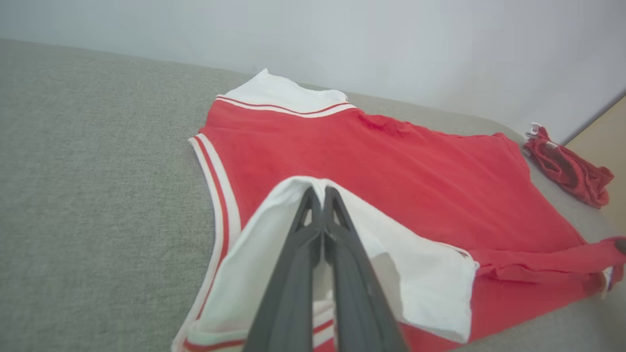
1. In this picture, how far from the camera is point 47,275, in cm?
That's 11.0 cm.
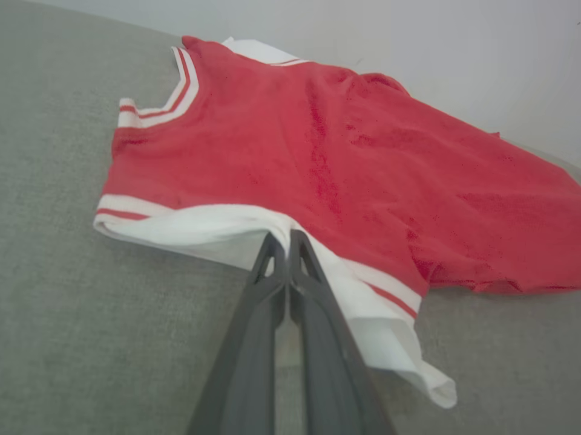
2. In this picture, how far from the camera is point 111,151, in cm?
That's 17.1 cm.
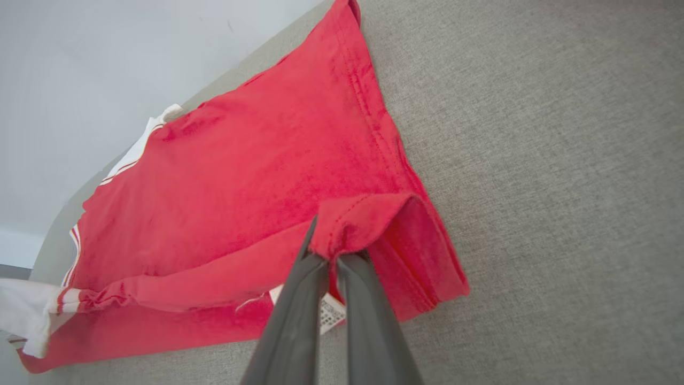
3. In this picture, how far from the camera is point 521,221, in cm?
That's 11.9 cm.
